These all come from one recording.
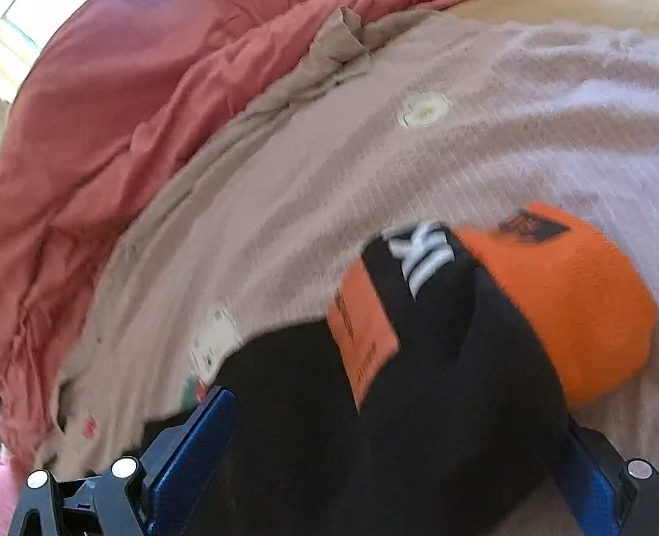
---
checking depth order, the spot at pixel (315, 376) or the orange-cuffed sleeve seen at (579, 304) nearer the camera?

the orange-cuffed sleeve seen at (579, 304)

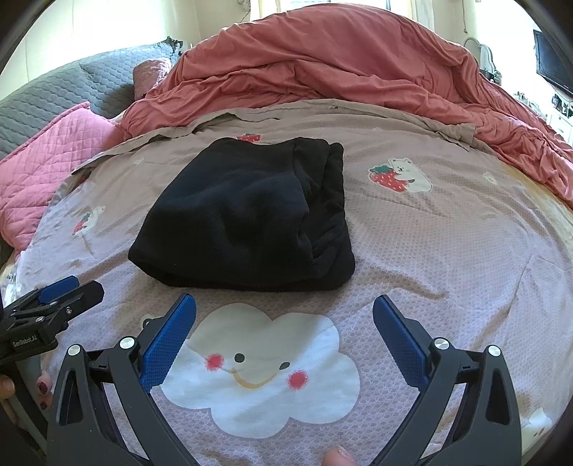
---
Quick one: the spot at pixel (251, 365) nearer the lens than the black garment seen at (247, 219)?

yes

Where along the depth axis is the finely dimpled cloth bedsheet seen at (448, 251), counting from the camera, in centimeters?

18 cm

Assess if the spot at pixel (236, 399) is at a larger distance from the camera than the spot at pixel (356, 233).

no

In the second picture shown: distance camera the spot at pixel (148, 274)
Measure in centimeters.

19 cm

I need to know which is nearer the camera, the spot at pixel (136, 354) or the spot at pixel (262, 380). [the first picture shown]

the spot at pixel (262, 380)

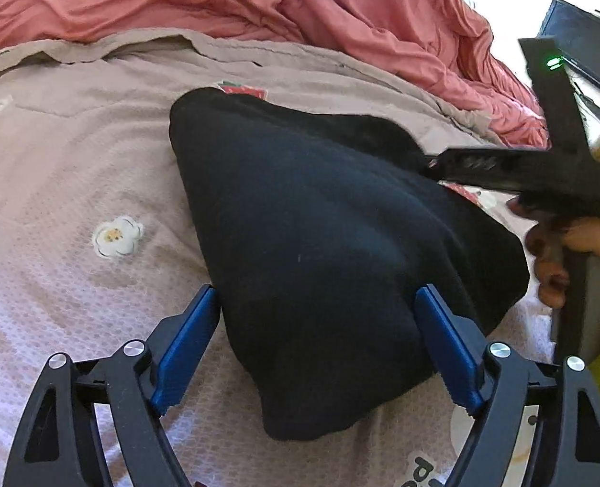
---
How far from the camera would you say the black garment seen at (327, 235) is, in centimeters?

11 cm

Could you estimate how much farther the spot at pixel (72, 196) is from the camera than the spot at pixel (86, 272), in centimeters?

3 cm

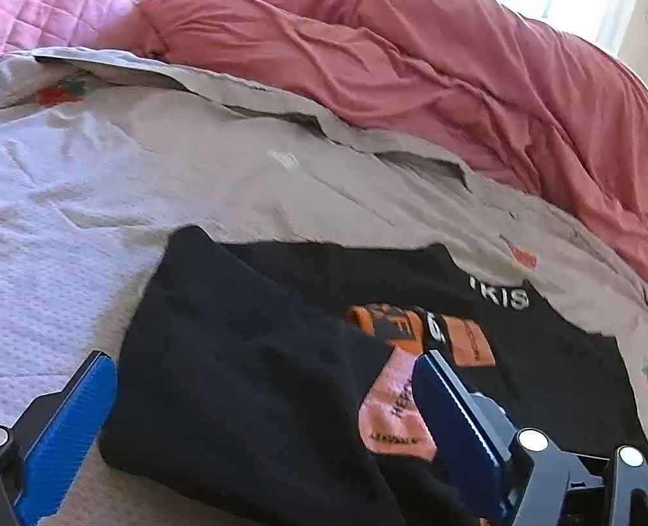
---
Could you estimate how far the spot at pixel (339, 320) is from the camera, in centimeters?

22 cm

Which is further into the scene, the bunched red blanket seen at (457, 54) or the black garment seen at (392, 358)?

the bunched red blanket

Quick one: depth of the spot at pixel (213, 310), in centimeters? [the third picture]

11 cm

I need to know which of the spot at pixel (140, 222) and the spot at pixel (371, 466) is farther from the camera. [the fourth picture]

the spot at pixel (140, 222)

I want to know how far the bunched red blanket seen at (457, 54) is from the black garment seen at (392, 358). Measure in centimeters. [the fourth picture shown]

55 cm

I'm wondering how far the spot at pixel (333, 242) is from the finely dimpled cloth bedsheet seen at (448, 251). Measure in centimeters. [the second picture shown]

13 cm

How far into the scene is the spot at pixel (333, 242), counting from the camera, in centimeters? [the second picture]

17 cm

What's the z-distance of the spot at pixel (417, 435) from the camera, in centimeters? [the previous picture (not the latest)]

12 cm

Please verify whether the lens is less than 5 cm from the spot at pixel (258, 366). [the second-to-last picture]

no

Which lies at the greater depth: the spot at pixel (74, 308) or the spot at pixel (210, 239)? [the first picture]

the spot at pixel (74, 308)

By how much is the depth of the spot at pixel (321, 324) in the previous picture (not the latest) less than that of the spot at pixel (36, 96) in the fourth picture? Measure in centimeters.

21 cm

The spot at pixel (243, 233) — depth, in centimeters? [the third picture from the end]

17 cm

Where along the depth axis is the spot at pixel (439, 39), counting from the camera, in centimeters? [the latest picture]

56 cm

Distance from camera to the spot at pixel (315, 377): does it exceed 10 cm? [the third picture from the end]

yes

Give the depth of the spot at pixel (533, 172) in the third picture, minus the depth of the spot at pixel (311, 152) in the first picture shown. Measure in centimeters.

-16 cm

